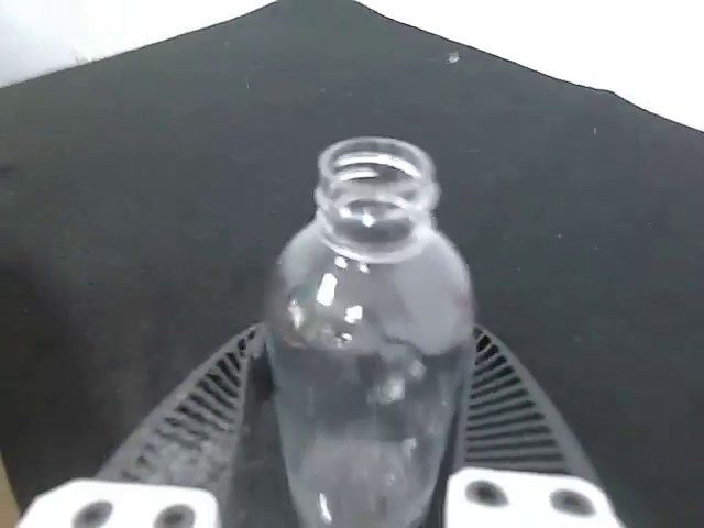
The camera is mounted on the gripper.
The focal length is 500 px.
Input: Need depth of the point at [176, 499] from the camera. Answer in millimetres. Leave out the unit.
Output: 86
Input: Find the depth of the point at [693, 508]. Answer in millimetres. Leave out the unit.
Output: 143
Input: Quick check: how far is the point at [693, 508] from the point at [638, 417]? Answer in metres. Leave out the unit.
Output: 0.029
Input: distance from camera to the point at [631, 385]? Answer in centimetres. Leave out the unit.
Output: 16.9
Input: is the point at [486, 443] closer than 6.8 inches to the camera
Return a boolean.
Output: true
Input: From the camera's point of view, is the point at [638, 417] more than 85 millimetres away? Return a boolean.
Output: true
